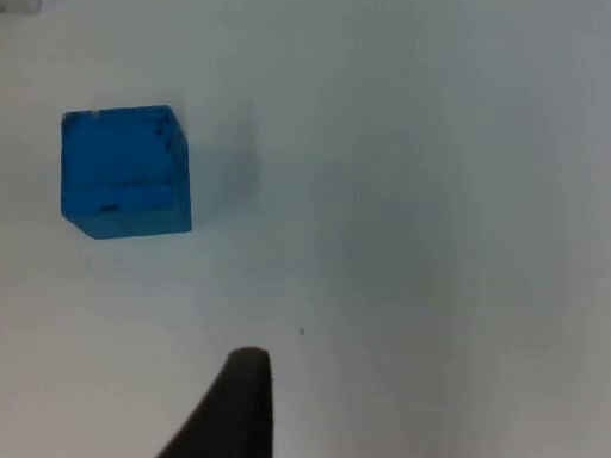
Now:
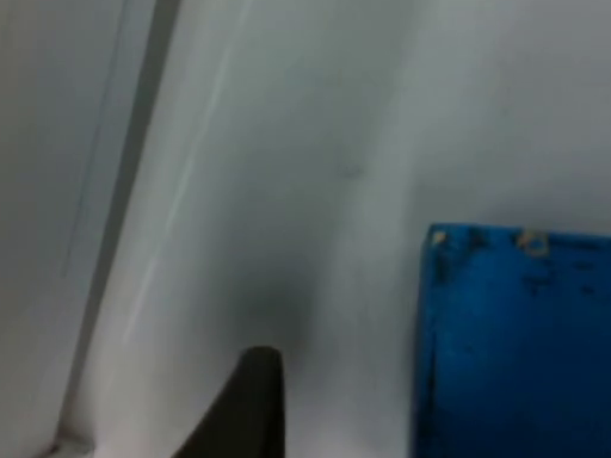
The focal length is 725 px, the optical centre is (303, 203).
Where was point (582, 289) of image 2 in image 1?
[110, 125]
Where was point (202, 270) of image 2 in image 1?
[0, 175]
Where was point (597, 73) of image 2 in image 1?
[160, 74]
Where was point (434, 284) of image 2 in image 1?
[64, 132]
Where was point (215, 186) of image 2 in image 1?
[3, 140]
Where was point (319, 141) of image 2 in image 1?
[48, 115]
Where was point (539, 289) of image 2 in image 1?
[97, 127]
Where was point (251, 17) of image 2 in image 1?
[13, 69]
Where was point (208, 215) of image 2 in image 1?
[1, 152]
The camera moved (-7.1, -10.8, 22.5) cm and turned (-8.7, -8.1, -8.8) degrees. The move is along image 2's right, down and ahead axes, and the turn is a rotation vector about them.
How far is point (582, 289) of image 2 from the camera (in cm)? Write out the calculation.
In image 1: (110, 125)
Lens distortion: small
Corrected for the turn = (110, 125) rotated by (8.7, 8.1, 8.8) degrees = (235, -7)
Parallax in x = 235 - 582 = -347 px
Pixels from centre = 235 - 303 = -68 px
Depth = (focal length × move right - pixels from centre × move ahead) / parallax = (725 × (-7.1) - (-68) × 22.5) / (-347) = (-5147.5 - (-1530)) / (-347) = -3617.5 / (-347) = 10.4 cm
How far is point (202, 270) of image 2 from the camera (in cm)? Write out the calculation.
In image 1: (0, 175)
Lens distortion: small
Corrected for the turn = (0, 175) rotated by (8.7, 8.1, 8.8) degrees = (125, 30)
Parallax in y = 30 - 270 = -240 px
Pixels from centre = 30 - 203 = -173 px
Depth = (focal length × move down - pixels from centre × move ahead) / parallax = (725 × (-10.8) - (-173) × 22.5) / (-240) = (-7830 - (-3892.5)) / (-240) = -3937.5 / (-240) = 16.4 cm
